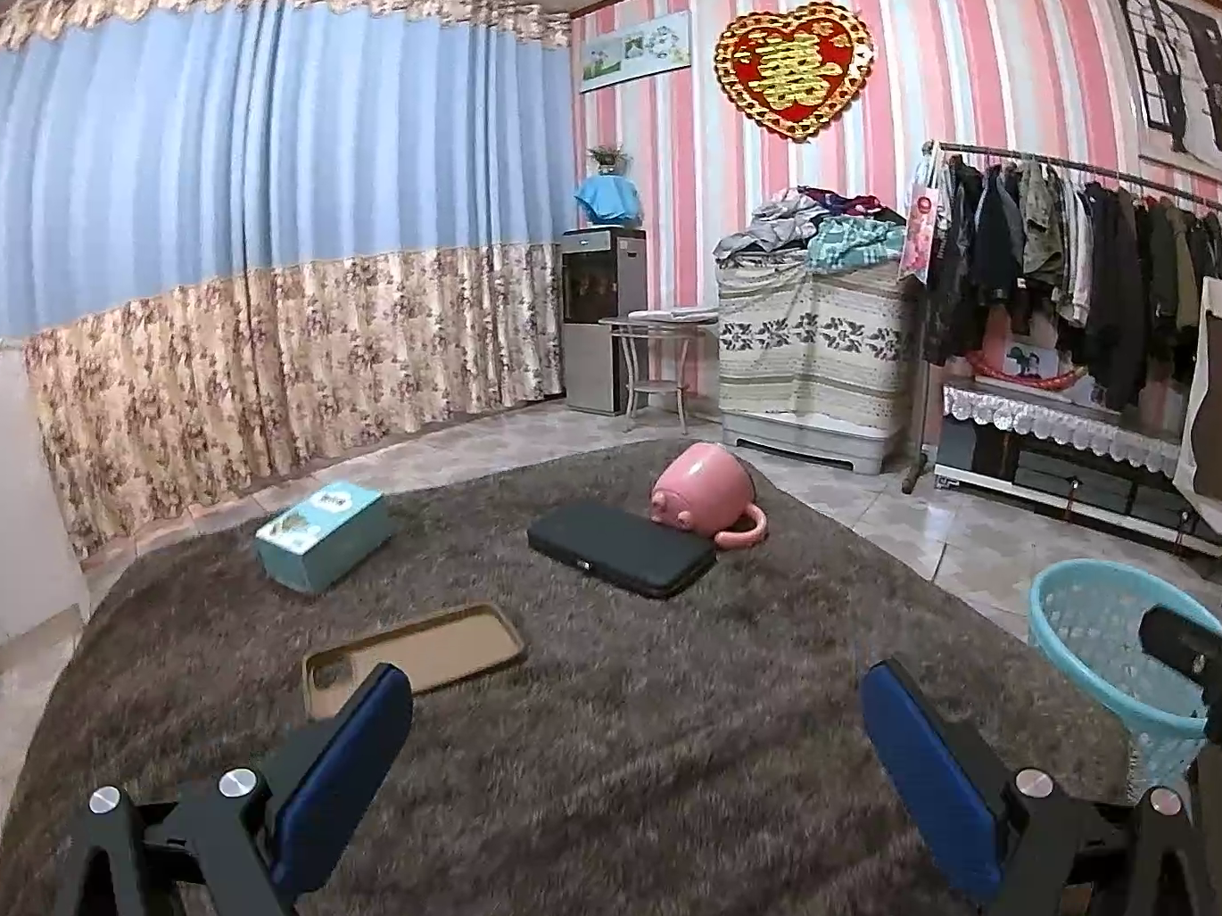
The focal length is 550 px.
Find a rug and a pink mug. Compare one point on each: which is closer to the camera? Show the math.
Rug: pixel (636, 858), depth ≈ 20.7 cm
Pink mug: pixel (705, 491), depth ≈ 45.7 cm
Compare the depths: 20.7 < 45.7
Closer to the camera: rug
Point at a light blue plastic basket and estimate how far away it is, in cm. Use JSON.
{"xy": [1087, 605], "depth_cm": 41.4}
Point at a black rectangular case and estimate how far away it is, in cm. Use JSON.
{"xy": [622, 548], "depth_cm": 44.6}
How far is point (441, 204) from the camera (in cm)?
231.8
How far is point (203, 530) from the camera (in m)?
1.687
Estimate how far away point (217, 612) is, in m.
0.362
